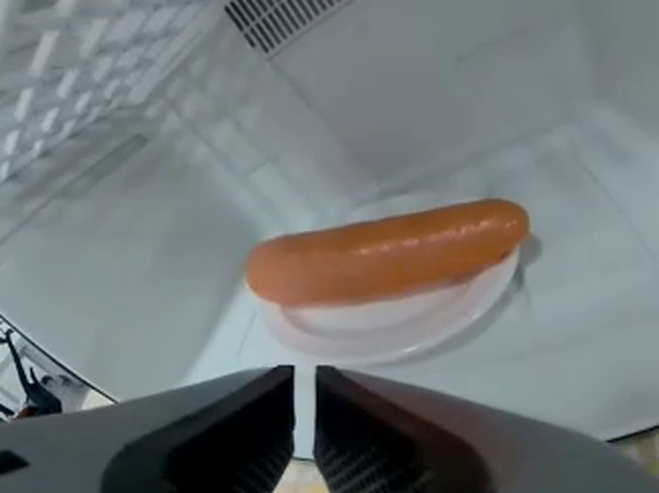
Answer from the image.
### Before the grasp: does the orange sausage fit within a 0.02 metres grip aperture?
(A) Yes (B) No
B

